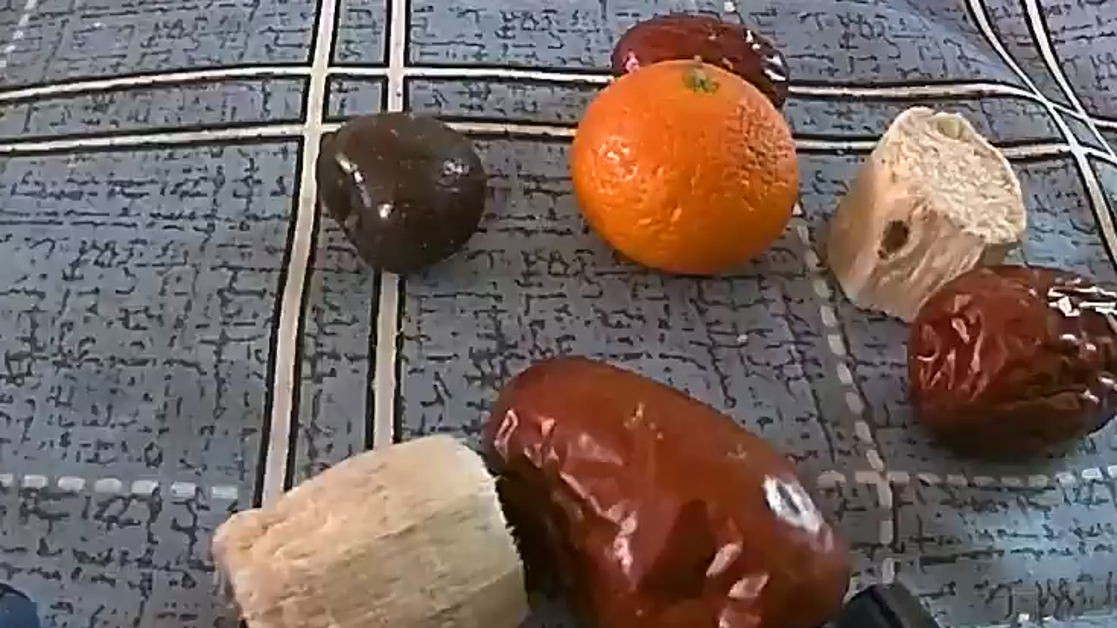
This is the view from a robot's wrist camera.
Looking at this photo, what's the depth of the dark fruit? Reply in plain English.
Maybe 13.7 cm.
Grasp planning: width of the dark fruit? Reply in plain English.
2.4 cm or so.
how far is the wrinkled date at <1027, 361> from the dark fruit at <404, 189> in real life
Reply in plain English.
Roughly 9.4 cm in a straight line.
I want to know how far the big red date at <667, 523> is from the camera. Reply in plain English.
It's 9.3 cm away.
